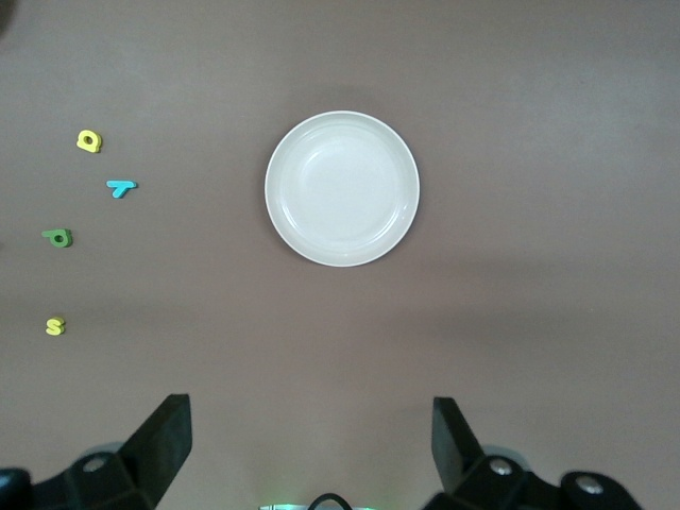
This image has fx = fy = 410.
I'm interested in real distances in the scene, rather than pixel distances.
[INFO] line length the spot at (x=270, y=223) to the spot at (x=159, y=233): 15.2 centimetres
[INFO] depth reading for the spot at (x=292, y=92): 52.0 centimetres
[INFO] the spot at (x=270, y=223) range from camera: 55.9 centimetres
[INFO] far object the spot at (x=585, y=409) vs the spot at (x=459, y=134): the spot at (x=585, y=409)
